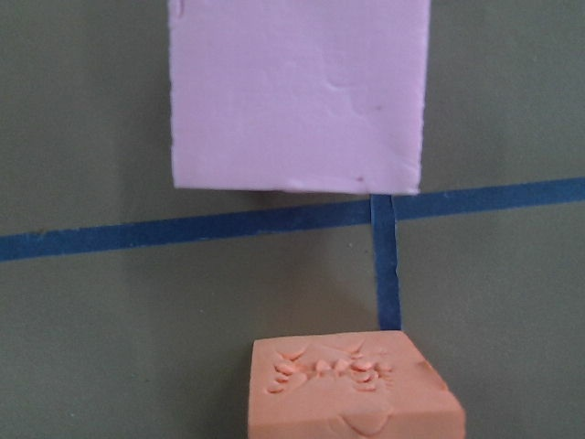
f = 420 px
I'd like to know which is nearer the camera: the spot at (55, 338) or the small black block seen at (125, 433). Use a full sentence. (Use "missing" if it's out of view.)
missing
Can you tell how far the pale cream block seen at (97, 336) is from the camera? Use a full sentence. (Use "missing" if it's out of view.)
missing
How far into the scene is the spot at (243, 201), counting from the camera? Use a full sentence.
Measured from the camera, the spot at (243, 201) is 16.4 cm away.
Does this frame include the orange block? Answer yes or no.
Yes
